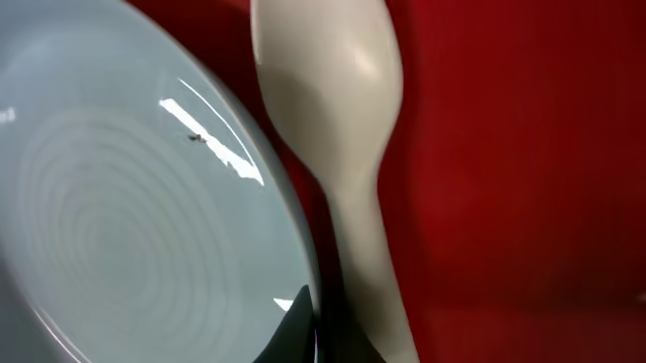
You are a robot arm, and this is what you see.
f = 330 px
The camera's distance to the spot at pixel <487, 340> comes out to 8 centimetres.
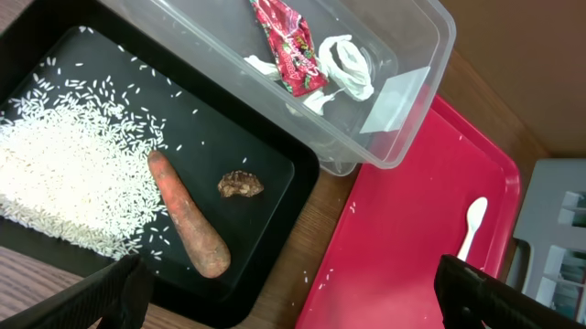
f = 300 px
The camera's distance to the spot at pixel <460, 59> comes out to 46 centimetres.
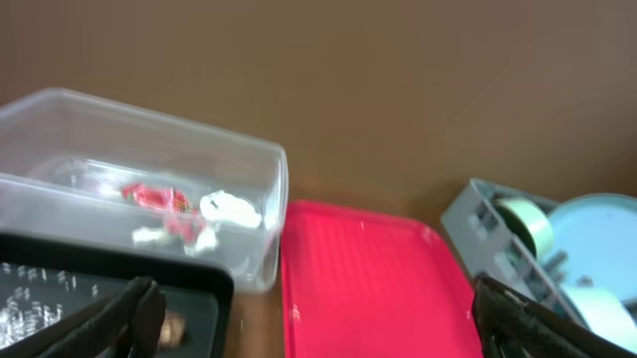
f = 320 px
The camera's distance to the spot at pixel <470, 186> comes out to 61 centimetres.
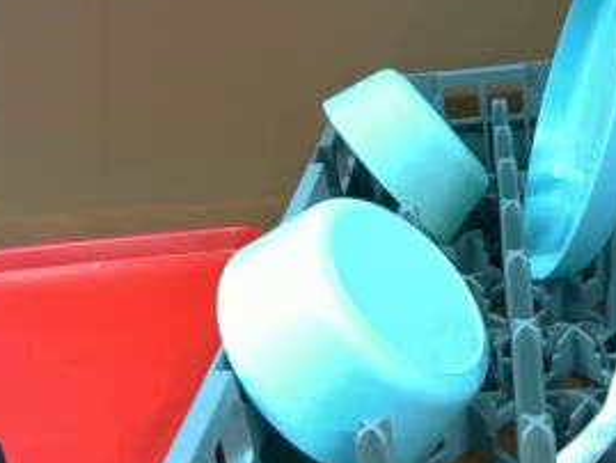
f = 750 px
The camera's distance to the spot at pixel <378, 356> comes out to 26 centimetres.
